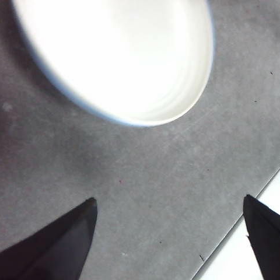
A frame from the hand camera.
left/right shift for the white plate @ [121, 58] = left by 6 cm
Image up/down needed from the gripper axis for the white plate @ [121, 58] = up
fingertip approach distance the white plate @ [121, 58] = 21 cm
